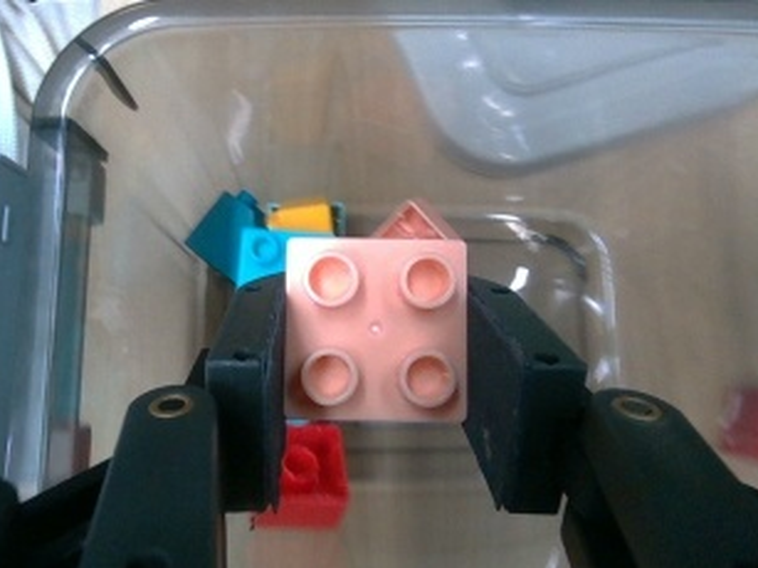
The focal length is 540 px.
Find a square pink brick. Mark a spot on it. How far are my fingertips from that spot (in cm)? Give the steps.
Where the fingertips would meet: at (360, 326), depth: about 11.2 cm
Square pink brick: at (374, 290), depth: about 10.4 cm
Ahead = object depth - fingertip depth = 10.4 - 11.2 = -0.8 cm
Right of the fingertips: about 0.2 cm
Down from the fingertips: about -0.8 cm
Total distance = sqrt(ahead^2 + right^2 + down^2) = sqrt((-0.8)^2 + 0.2^2 + (-0.8)^2) = 1.1 cm
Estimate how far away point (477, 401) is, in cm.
9.1
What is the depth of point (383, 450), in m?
0.247
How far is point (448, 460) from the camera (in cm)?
24.7
